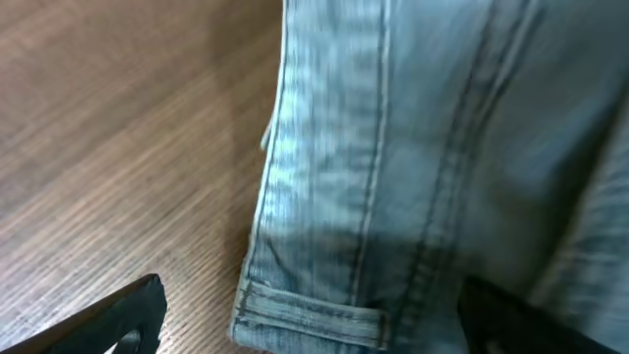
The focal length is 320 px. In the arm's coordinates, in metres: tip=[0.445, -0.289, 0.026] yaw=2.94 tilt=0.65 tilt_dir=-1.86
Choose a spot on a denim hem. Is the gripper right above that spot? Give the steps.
Denim hem: at (348, 324)
Going straight down, the gripper lands at: (307, 279)
Offset right in the picture ≈ 0.016 m
Offset up in the picture ≈ -0.017 m
Picture right, in the arm's axes = (cos(yaw), sin(yaw)) = (cos(2.94), sin(2.94)) = (-0.980, 0.200)
Picture up, in the arm's axes = (-sin(yaw), cos(yaw)) = (-0.200, -0.980)
Move = offset right × picture right + offset up × picture up = 0.016 × (-0.980, 0.200) + (-0.017) × (-0.200, -0.980) = (-0.012, 0.020) m
Target = tip + move = (0.445, -0.289) + (-0.012, 0.020) = (0.433, -0.269) m
Distance to move = √((-0.012)² + 0.020²) = 0.023 m
Lined up (within 0.02 m)? 0.023 ≥ 0.02, so no
